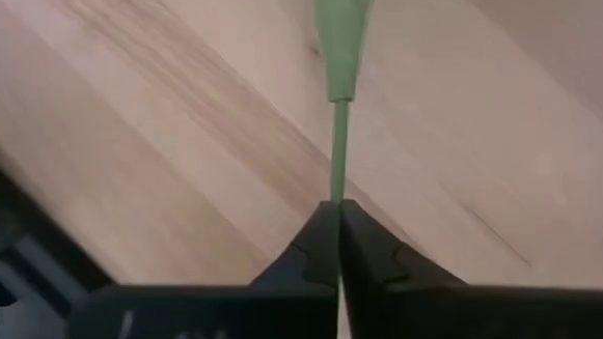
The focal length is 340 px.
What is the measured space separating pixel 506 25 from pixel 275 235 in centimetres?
13.0

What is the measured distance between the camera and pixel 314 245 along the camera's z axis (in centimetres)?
7.4

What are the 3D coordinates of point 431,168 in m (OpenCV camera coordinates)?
(0.053, 0.000, 0.136)

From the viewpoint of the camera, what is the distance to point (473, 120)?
0.452ft

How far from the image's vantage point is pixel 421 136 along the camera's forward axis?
13.6cm

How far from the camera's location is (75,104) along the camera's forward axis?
131 millimetres

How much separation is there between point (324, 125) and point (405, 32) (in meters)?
0.052

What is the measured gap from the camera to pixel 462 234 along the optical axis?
136mm

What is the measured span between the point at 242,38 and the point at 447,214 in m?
0.109

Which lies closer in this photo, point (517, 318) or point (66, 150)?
point (517, 318)

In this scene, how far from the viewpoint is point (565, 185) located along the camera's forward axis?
0.139m

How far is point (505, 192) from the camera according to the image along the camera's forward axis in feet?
0.451

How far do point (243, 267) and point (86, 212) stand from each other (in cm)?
6.5

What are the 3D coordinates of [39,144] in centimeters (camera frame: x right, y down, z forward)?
(-10.2, -1.0, 13.0)

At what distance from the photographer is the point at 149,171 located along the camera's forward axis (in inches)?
5.18

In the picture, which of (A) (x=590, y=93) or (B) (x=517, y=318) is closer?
(B) (x=517, y=318)

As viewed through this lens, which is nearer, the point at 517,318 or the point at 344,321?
the point at 517,318

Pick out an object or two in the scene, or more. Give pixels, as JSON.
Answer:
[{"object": "green stem", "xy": [336, 185]}]
